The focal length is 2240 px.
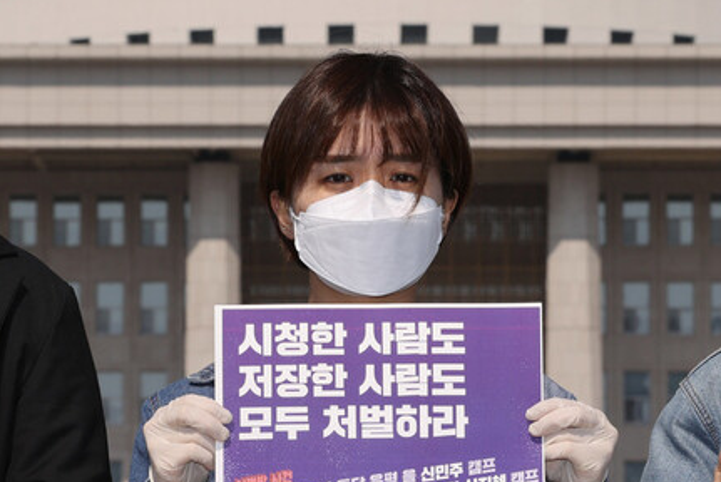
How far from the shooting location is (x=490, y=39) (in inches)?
2488

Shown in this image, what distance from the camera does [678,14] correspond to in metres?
65.6

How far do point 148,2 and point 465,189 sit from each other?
5941 centimetres

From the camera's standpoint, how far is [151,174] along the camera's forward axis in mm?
62086

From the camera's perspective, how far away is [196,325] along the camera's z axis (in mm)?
55257

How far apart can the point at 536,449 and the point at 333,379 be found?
0.57 metres

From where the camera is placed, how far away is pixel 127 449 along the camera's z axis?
5863 cm

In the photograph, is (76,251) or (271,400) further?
(76,251)

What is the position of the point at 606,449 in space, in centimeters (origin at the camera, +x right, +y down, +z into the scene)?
(62, 52, 567)

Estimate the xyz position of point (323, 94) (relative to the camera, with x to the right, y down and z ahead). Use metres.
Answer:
(-0.10, -0.39, 6.00)

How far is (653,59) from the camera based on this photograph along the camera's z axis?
5430cm

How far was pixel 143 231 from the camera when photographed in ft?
205

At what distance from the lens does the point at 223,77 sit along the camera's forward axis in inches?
2150

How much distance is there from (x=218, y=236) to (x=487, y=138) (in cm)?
710

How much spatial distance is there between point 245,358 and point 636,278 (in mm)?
56646

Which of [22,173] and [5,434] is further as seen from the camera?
[22,173]

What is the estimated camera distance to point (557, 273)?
5503cm

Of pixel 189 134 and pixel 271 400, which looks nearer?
pixel 271 400

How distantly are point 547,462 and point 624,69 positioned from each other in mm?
49278

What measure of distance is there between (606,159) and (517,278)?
4576mm

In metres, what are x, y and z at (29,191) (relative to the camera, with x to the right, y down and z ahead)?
(-9.19, -1.37, 62.17)
